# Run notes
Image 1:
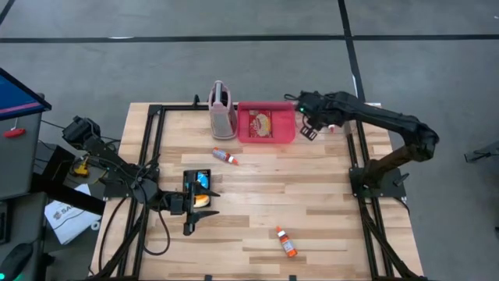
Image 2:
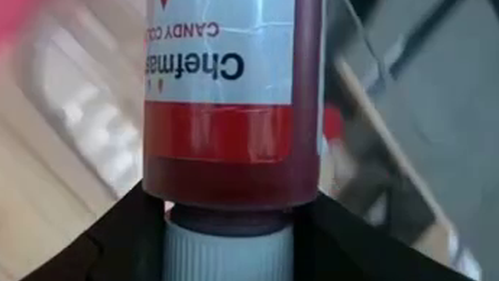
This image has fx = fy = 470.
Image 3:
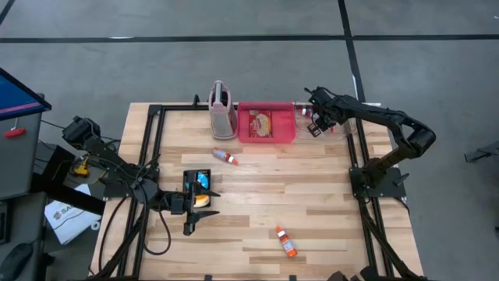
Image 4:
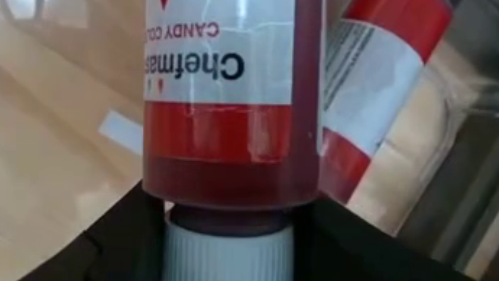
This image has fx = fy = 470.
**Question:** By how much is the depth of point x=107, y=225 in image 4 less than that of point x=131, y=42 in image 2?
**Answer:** 21.1 cm

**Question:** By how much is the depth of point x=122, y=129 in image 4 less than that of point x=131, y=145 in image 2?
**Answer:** 13.3 cm

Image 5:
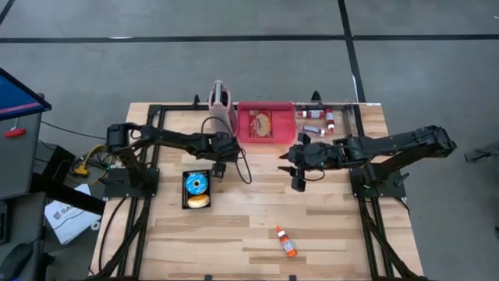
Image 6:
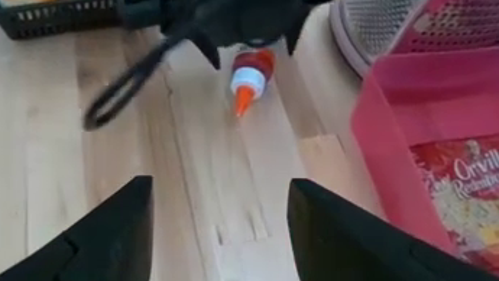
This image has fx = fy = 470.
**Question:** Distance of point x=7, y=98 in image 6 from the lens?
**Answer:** 36.9 cm

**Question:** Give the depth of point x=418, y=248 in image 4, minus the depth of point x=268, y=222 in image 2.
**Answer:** 12.4 cm

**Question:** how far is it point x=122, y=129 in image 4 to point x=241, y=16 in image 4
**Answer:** 9.8 cm

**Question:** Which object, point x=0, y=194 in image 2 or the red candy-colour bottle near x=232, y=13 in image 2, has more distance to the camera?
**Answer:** Point x=0, y=194 in image 2

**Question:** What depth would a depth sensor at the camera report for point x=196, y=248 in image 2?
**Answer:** 8.2 cm

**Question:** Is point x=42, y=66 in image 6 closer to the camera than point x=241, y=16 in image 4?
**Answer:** Nope

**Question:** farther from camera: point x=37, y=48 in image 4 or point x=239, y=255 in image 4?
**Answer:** Point x=37, y=48 in image 4

